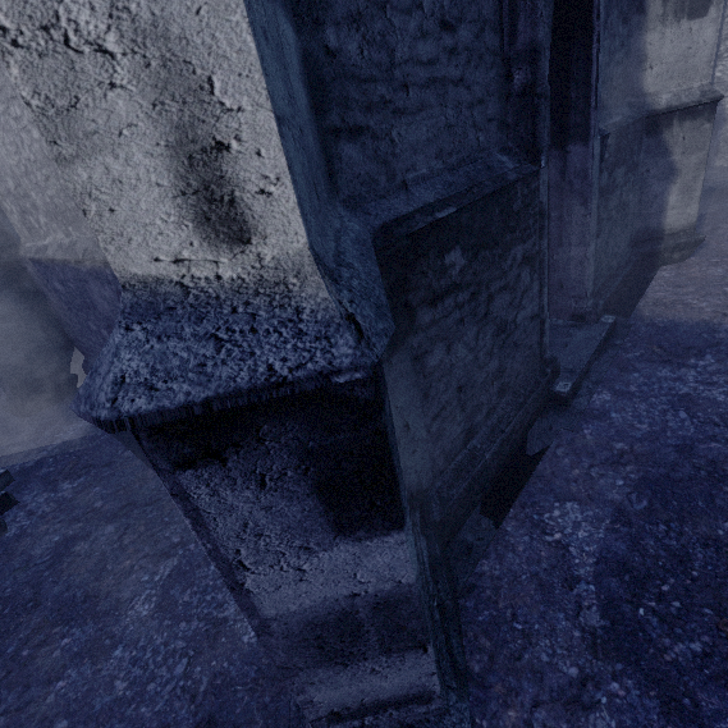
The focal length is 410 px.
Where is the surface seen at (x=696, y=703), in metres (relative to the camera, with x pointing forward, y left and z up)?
(2.15, -1.75, -1.78)

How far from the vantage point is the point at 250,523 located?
50.0 inches

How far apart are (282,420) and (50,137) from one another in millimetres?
798

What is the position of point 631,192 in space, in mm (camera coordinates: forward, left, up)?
(5886, -3918, 2513)

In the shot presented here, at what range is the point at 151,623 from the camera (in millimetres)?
3222

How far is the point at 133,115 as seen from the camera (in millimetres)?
856

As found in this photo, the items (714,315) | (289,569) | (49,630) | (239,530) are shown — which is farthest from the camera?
(714,315)

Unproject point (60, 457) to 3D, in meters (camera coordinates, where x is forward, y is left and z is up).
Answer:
(5.59, 4.06, -1.25)

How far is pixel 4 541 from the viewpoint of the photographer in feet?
14.4

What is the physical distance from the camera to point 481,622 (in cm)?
271

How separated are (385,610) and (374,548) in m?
0.37

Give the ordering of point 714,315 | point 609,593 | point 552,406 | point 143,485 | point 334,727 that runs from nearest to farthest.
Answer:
point 334,727, point 609,593, point 552,406, point 143,485, point 714,315

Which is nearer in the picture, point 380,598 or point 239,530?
point 239,530

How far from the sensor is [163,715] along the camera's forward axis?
8.73ft

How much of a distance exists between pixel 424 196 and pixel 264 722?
3375 millimetres

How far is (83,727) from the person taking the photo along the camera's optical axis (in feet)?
8.88

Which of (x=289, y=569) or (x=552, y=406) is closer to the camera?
(x=289, y=569)

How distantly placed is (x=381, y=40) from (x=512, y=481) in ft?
11.0

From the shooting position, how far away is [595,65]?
13.1 ft

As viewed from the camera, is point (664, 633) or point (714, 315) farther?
point (714, 315)

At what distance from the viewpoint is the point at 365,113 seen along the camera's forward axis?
87.0 inches

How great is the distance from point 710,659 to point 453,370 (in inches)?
85.7

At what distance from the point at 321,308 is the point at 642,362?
16.3 feet
